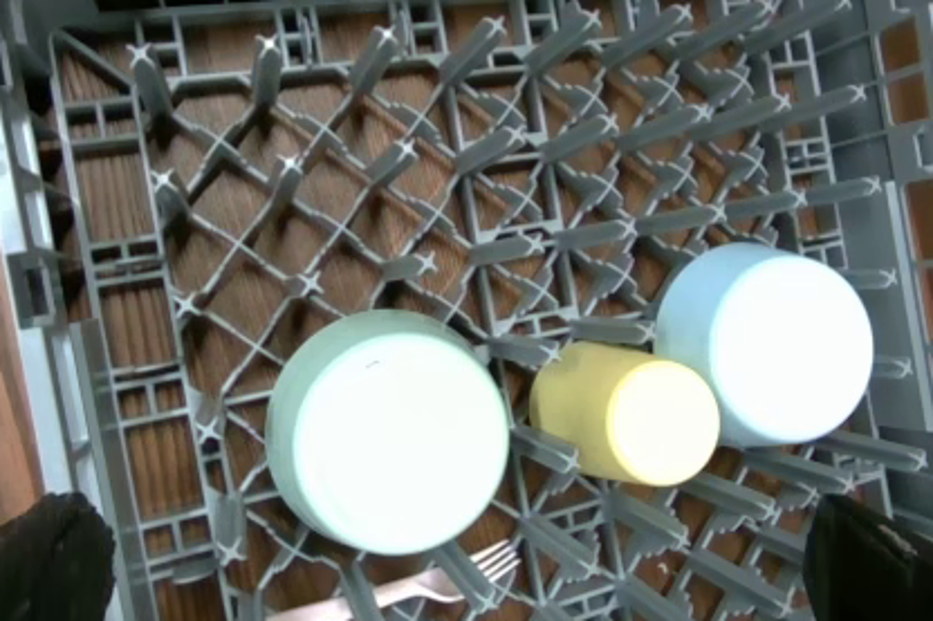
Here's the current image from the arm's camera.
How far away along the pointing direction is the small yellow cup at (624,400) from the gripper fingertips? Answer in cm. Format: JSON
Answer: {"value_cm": 20.4}
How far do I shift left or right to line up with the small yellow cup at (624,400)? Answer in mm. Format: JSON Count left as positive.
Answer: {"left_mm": -76}
